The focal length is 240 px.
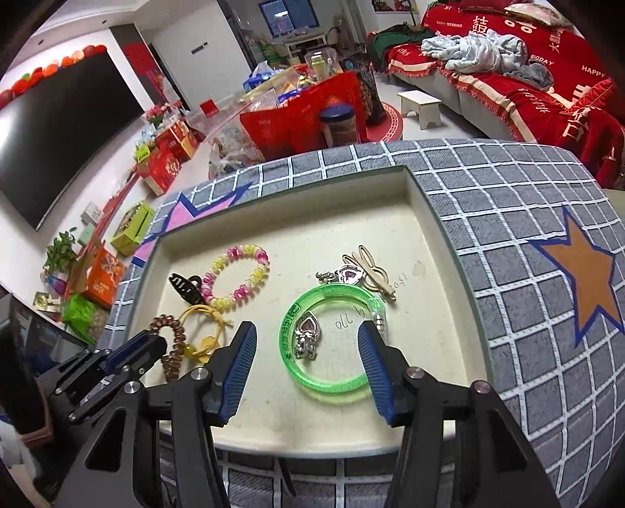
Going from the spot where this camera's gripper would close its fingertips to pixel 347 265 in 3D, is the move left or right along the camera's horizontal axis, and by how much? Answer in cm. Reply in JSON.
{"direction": "right", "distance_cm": 3.1}

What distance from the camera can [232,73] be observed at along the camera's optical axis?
3172 mm

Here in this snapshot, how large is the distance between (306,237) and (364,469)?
196 mm

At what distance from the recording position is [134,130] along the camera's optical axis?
6.135 ft

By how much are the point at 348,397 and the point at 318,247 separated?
12.6cm

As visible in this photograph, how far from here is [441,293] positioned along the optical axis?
0.510 ft

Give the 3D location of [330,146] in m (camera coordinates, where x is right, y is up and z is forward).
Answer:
(0.066, 0.328, 0.594)

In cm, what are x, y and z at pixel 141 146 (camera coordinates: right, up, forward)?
(-174.5, 128.0, 187.4)

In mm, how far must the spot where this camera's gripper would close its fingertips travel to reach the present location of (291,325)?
38

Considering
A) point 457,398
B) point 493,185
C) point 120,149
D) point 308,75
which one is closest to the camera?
point 457,398

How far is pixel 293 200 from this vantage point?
8.79 inches

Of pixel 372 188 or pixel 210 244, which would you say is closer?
pixel 372 188

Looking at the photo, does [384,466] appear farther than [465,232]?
No

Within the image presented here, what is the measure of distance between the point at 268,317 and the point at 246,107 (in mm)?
571

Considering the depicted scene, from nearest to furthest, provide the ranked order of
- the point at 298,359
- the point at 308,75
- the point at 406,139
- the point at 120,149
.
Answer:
the point at 298,359
the point at 308,75
the point at 406,139
the point at 120,149

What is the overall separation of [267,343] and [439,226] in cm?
15.3

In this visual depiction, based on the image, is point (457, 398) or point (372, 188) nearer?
point (457, 398)

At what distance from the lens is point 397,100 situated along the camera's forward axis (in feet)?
5.199

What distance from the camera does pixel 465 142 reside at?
23.4cm

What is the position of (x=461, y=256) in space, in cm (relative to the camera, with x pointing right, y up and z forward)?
(12.8, 0.9, 16.7)

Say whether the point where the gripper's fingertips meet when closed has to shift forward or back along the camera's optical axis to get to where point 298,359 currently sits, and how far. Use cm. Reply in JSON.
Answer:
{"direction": "forward", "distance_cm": 3.0}

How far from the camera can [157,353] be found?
0.531ft

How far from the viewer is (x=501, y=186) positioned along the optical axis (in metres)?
0.189

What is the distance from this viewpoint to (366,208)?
219mm

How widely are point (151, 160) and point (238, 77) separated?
9.894 feet

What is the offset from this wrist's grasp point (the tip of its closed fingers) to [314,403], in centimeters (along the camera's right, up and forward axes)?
(0.5, -5.3, 1.1)

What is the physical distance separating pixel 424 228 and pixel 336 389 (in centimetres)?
14.4
